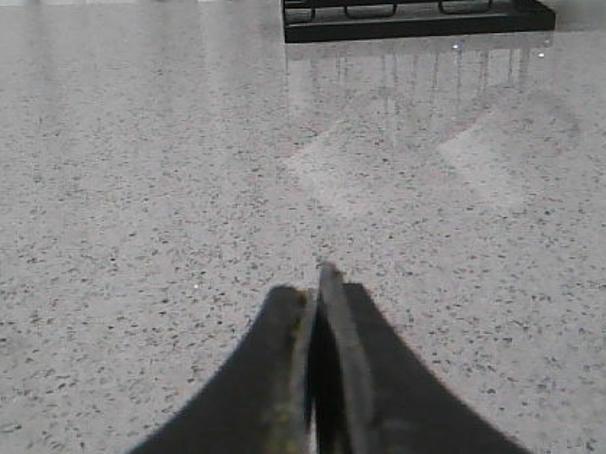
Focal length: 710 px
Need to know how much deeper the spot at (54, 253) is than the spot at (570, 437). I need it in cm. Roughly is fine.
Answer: approximately 10 centimeters
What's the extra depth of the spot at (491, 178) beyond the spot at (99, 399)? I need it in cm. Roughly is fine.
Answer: approximately 12 centimeters
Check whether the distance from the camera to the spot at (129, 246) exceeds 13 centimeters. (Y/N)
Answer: Y
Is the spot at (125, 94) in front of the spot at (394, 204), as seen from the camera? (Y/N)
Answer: N
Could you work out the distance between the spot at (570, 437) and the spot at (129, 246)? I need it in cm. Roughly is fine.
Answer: approximately 18 centimeters
